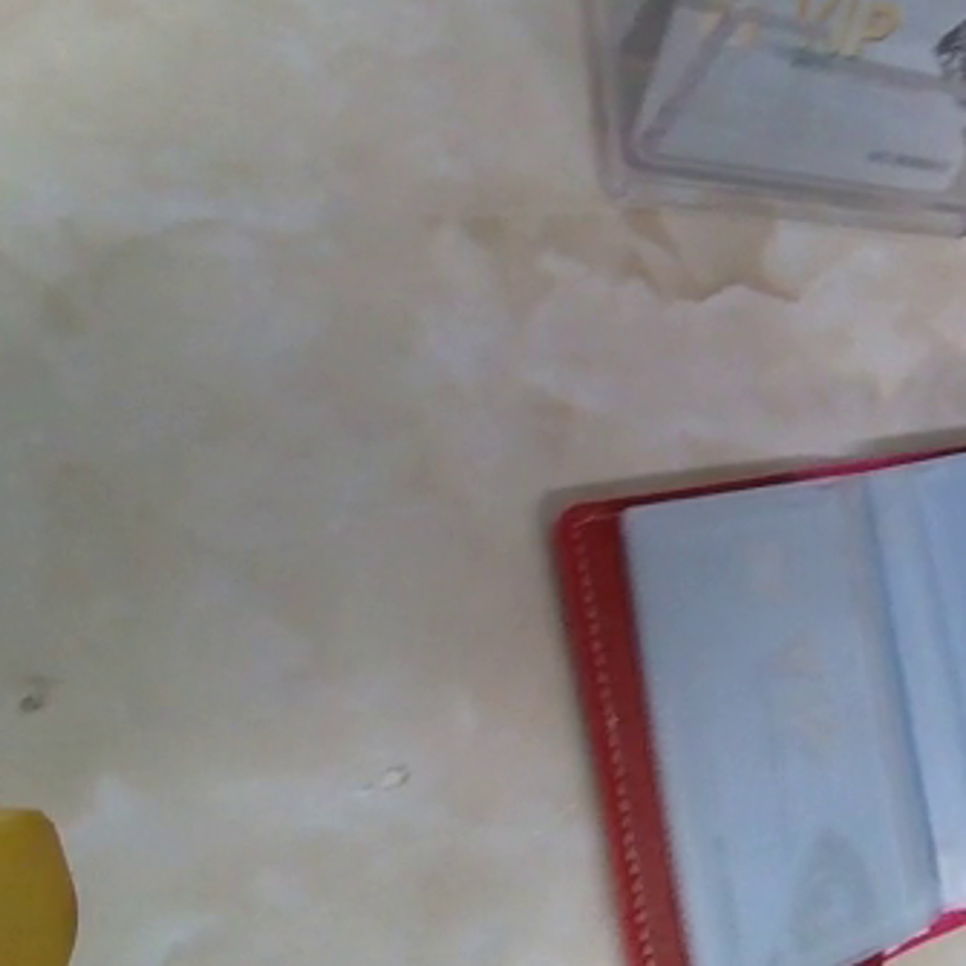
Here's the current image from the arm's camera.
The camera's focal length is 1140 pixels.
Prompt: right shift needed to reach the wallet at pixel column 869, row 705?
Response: yes

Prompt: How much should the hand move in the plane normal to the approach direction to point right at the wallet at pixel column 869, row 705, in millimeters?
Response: You'd move 49 millimetres to the right and 77 millimetres down.

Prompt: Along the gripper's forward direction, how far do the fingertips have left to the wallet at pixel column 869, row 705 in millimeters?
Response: Roughly 121 millimetres ahead of the tips.

